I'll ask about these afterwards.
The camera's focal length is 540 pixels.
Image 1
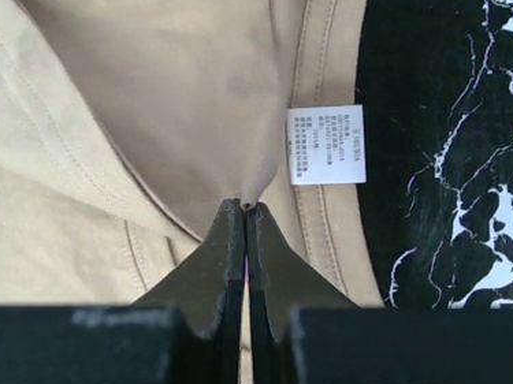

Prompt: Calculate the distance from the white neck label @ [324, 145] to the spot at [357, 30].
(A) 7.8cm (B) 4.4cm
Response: (B) 4.4cm

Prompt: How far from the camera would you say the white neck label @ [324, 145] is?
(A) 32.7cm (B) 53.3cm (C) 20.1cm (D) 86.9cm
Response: (C) 20.1cm

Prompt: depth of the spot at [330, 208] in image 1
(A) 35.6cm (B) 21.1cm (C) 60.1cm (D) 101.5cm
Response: (B) 21.1cm

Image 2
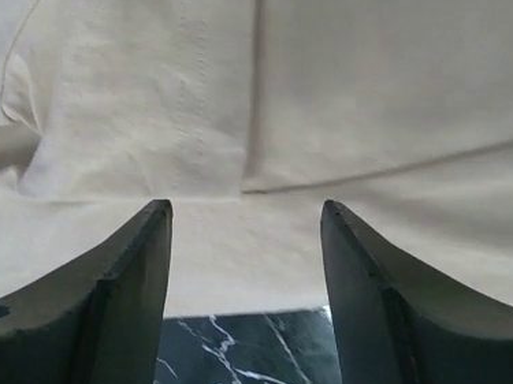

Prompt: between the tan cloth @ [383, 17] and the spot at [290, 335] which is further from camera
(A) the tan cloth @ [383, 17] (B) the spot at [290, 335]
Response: (B) the spot at [290, 335]

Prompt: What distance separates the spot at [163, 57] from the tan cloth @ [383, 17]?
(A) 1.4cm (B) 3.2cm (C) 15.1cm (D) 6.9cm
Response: (D) 6.9cm

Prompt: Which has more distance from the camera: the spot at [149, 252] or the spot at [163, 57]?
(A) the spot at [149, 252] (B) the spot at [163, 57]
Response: (B) the spot at [163, 57]

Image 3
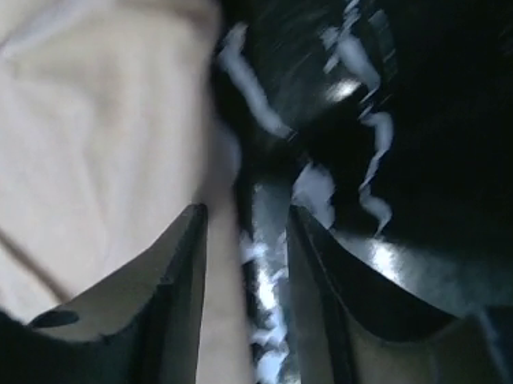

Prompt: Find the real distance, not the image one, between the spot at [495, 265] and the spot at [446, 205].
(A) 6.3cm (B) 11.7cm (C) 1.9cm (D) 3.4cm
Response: (C) 1.9cm

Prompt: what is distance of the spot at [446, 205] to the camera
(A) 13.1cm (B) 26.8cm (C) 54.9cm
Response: (A) 13.1cm

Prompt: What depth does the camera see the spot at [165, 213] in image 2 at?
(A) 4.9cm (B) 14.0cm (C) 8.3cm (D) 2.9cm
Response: (B) 14.0cm

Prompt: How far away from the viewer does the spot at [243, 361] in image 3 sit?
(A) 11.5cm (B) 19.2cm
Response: (B) 19.2cm

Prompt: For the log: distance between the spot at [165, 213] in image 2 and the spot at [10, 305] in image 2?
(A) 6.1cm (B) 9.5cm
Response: (A) 6.1cm

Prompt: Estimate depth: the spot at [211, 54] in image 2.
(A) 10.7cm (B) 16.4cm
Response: (B) 16.4cm

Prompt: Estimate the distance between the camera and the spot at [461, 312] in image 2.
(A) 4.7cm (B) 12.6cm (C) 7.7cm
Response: (C) 7.7cm

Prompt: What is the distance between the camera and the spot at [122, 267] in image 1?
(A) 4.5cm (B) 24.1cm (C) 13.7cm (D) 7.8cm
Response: (B) 24.1cm

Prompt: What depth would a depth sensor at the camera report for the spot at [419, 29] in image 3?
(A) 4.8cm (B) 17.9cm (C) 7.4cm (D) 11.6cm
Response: (D) 11.6cm

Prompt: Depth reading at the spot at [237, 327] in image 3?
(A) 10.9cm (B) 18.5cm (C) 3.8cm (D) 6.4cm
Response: (B) 18.5cm

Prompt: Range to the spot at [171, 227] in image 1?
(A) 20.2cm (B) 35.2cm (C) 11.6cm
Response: (A) 20.2cm

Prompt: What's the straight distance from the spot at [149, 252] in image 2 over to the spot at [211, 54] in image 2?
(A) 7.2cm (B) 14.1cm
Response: (A) 7.2cm

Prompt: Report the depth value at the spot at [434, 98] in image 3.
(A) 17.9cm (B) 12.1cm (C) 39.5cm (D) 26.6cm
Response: (B) 12.1cm

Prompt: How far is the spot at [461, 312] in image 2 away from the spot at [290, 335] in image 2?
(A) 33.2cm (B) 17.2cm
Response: (B) 17.2cm

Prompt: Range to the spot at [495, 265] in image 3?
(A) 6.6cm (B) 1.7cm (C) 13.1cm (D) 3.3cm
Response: (C) 13.1cm

